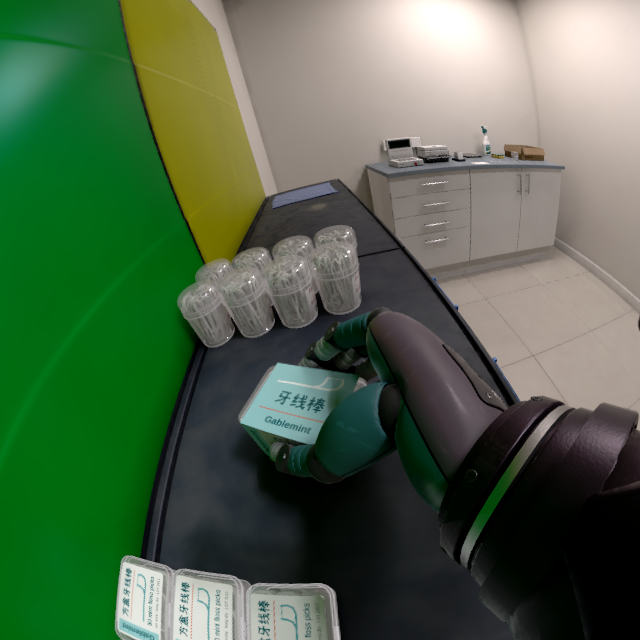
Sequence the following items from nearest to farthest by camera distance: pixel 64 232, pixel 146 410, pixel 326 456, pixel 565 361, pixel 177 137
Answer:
pixel 326 456
pixel 64 232
pixel 146 410
pixel 177 137
pixel 565 361

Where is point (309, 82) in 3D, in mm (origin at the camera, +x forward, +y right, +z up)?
(1528, -79, 1779)

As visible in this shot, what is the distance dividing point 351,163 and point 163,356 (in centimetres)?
215.3

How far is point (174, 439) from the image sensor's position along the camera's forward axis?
249 mm

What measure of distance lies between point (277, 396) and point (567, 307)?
222.6 cm

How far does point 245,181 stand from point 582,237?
9.181 feet

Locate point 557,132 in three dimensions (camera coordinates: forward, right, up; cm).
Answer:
(142.3, 217.8, 171.9)

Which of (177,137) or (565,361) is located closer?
(177,137)

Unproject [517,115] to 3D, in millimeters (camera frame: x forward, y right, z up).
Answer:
(1600, 1853, 1919)

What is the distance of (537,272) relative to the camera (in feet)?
5.979

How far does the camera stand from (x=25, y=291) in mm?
118

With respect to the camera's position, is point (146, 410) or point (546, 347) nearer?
point (146, 410)

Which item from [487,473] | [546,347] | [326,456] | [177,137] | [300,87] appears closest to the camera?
[487,473]

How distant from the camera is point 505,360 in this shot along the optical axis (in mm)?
1307

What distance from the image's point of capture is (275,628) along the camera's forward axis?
0.286 feet

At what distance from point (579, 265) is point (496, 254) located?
1.021m

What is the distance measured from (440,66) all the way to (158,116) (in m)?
2.393

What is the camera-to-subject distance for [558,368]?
1136 millimetres

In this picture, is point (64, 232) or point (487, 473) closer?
point (487, 473)

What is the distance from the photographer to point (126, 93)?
227 millimetres

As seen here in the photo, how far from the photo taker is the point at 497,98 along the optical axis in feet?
5.016

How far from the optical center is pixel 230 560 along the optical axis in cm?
14.6

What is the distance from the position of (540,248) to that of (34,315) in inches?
115.87
